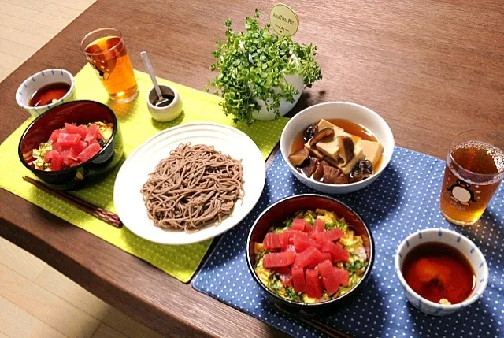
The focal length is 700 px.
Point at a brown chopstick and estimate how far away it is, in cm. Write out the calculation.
Location: (79, 203)
Endpoints: (23, 176), (122, 224)
Size in the image = sqrt((122 - 23)^2 + (224 - 176)^2) = 110 px
Physical size: about 15.8 cm
Depth = focal length * physical size / size in the image = 700 * 15.8 / 110 = 100.5 cm
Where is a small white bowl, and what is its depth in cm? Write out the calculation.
Location: (338, 113)
Endpoints: (280, 139), (393, 139)
Size in the image = 393 - 280 = 113 px
Physical size: about 16.2 cm
Depth = focal length * physical size / size in the image = 700 * 16.2 / 113 = 100.4 cm
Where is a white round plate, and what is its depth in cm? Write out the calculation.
Location: (162, 150)
Endpoints: (115, 206), (260, 152)
Size in the image = sqrt((260 - 115)^2 + (206 - 152)^2) = 155 px
Physical size: about 22.4 cm
Depth = focal length * physical size / size in the image = 700 * 22.4 / 155 = 101.2 cm
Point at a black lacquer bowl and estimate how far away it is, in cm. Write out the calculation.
Location: (287, 213)
Endpoints: (288, 197), (334, 312)
Size in the image = sqrt((334 - 288)^2 + (312 - 197)^2) = 124 px
Physical size: about 15.7 cm
Depth = focal length * physical size / size in the image = 700 * 15.7 / 124 = 88.6 cm
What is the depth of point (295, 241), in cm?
86.0
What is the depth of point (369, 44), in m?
1.15
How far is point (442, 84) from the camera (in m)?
1.06
